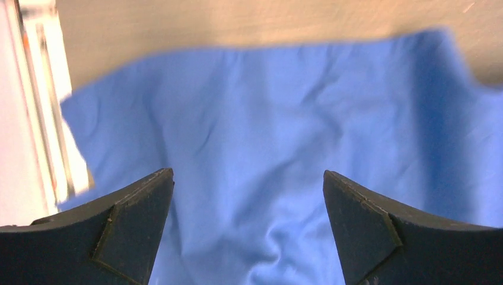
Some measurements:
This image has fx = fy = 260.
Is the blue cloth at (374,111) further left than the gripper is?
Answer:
No.
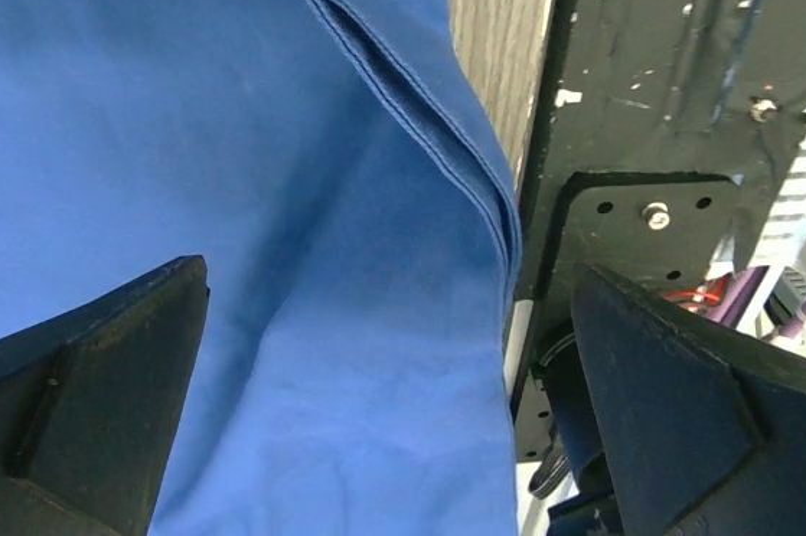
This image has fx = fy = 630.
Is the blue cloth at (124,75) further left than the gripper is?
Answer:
Yes.
